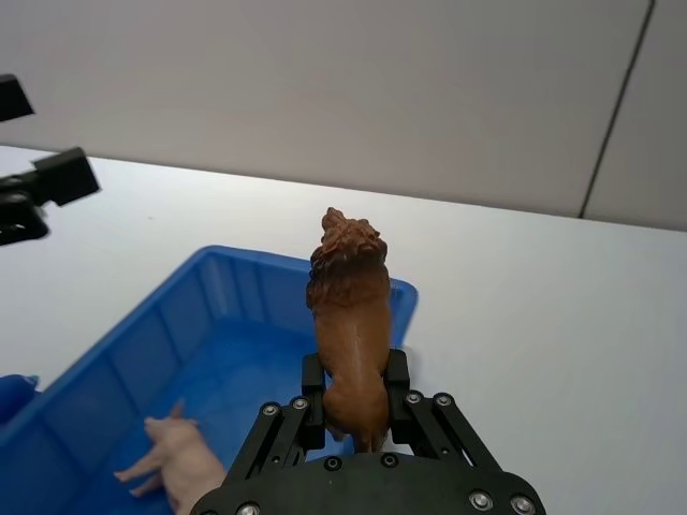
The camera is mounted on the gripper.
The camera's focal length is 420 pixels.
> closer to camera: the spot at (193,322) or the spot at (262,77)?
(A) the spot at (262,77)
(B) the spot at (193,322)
(B) the spot at (193,322)
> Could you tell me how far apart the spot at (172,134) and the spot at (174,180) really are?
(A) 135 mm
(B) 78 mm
(B) 78 mm
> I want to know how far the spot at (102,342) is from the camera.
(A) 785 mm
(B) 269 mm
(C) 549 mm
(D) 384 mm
(B) 269 mm
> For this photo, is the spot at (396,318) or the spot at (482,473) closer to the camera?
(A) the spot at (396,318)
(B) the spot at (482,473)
(B) the spot at (482,473)
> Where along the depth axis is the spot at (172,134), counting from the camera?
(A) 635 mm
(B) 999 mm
(A) 635 mm
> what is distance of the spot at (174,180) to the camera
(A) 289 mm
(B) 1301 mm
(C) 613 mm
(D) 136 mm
(C) 613 mm
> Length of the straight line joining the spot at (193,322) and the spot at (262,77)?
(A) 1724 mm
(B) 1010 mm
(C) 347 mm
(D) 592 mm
(C) 347 mm
